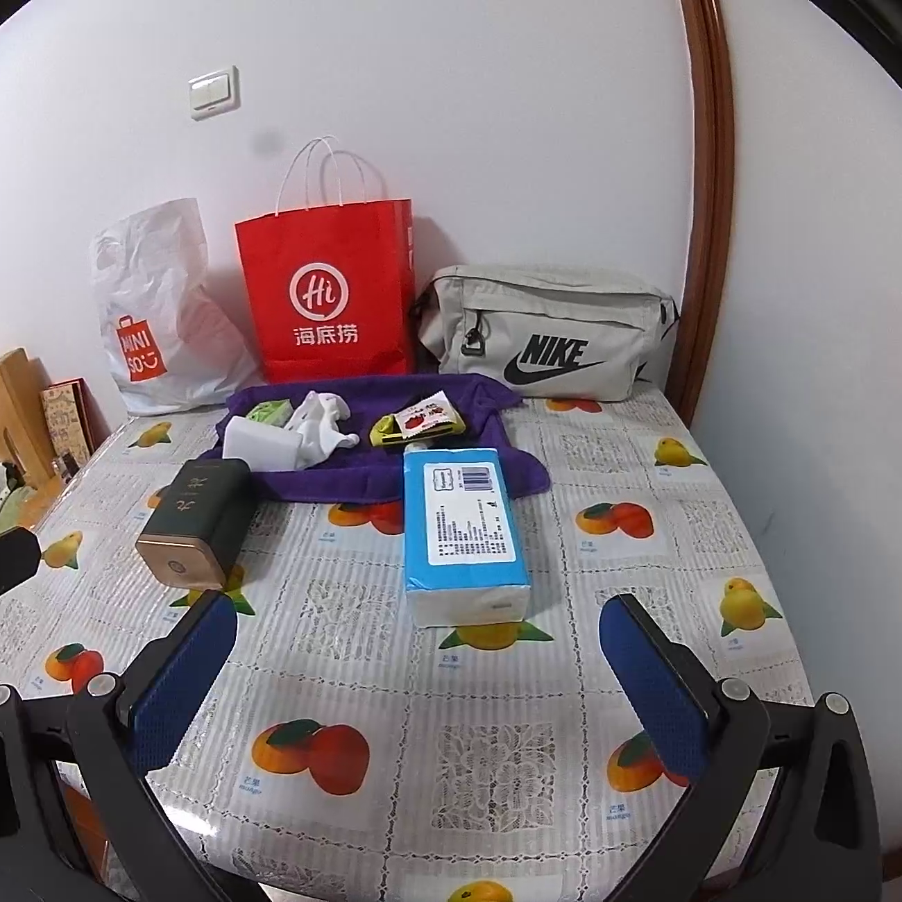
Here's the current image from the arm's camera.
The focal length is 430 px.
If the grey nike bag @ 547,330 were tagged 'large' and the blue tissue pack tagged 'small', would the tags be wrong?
no

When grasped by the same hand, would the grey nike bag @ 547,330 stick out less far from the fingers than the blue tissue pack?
no

